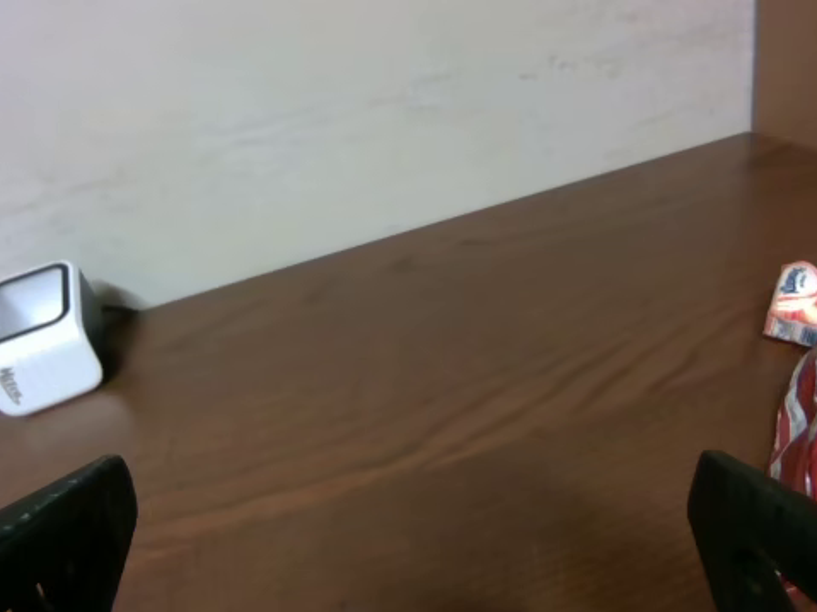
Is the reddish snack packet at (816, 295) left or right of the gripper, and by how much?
right by 23.8 centimeters
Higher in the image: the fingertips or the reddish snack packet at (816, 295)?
the reddish snack packet at (816, 295)
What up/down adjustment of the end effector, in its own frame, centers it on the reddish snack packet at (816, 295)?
down by 5.6 centimeters
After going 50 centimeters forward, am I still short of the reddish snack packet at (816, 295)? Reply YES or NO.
NO
